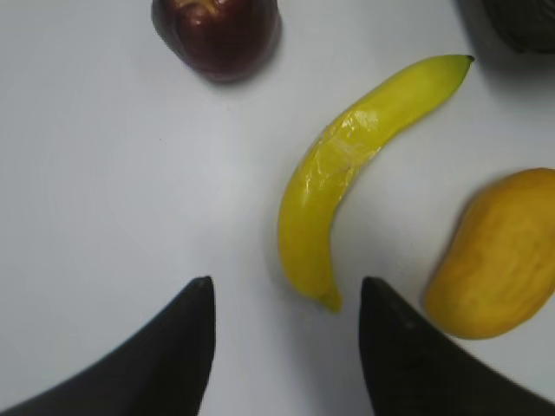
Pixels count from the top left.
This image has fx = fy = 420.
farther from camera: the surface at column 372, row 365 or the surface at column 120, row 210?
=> The surface at column 120, row 210 is the farther one.
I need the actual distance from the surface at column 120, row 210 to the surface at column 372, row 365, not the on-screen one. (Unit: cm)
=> 22.1 cm
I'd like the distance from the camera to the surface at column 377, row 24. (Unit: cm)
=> Close to 28.5 cm.
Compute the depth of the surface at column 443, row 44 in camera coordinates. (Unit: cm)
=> The depth is 28.5 cm.
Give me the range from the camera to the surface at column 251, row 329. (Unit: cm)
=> Estimated at 28.4 cm.
